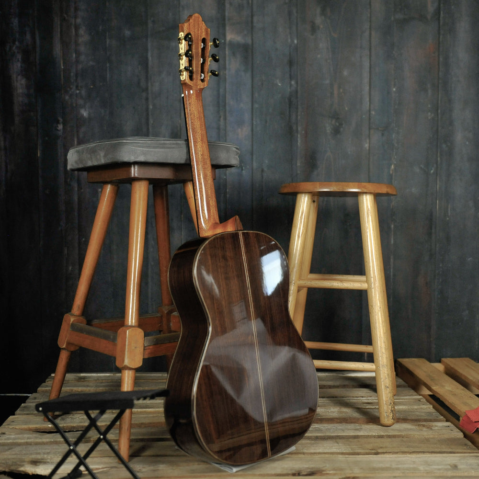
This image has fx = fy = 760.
[request] How much more distant from the viewpoint is the surface at (450,304) than the stool leg @ (131,306)? Reply in plain English.
[reply] My estimate is 0.70 meters.
[request] How much more distant from the viewpoint is the surface at (257,214) than the gray padded cushion @ (146,152)? Reply in plain English.
[reply] My estimate is 0.68 meters.
[request] How much more distant from the viewpoint is the surface at (342,123) than the wooden bar stool @ (131,326)? Reply in plain English.
[reply] My estimate is 0.70 meters.
